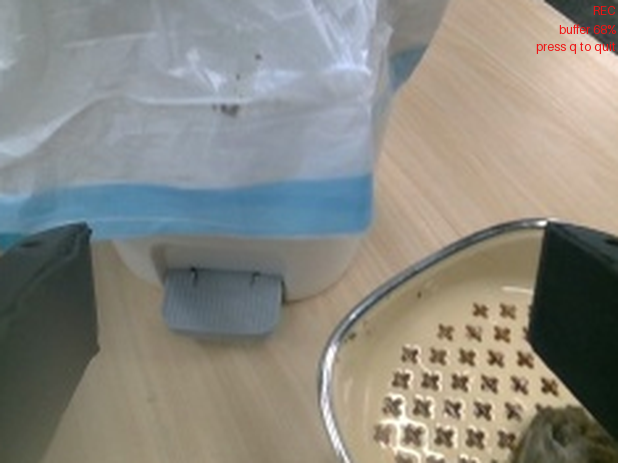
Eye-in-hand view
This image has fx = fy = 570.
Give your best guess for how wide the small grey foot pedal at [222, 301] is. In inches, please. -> about 1.5 inches
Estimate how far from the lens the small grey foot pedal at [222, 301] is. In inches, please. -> about 12.9 inches
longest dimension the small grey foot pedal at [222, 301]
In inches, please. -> about 2.6 inches
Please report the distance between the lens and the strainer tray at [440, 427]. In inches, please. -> about 8.3 inches
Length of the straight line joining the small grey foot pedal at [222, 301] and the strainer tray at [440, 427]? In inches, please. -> about 5.9 inches
